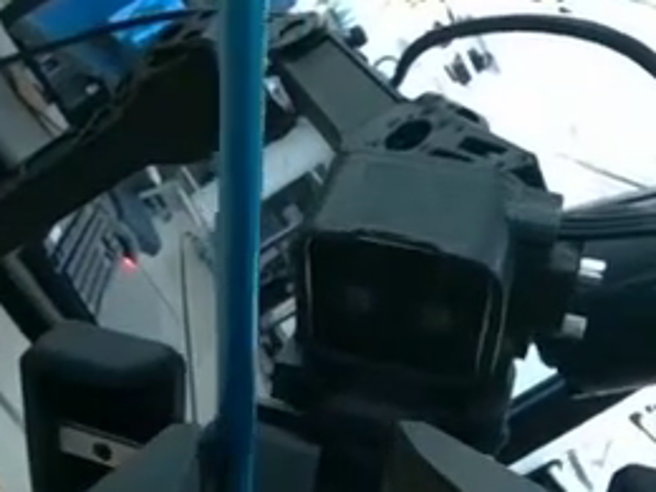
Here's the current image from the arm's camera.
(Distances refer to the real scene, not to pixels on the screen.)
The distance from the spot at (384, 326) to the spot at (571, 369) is 3.3 in.
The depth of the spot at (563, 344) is 9.8 in.
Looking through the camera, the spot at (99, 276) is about 47.9 in away.
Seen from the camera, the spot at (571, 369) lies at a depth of 9.9 in.
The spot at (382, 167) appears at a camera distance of 7.7 in.
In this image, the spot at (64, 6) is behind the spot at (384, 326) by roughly 26.0 in.
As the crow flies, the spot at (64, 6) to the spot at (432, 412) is 30.7 in.
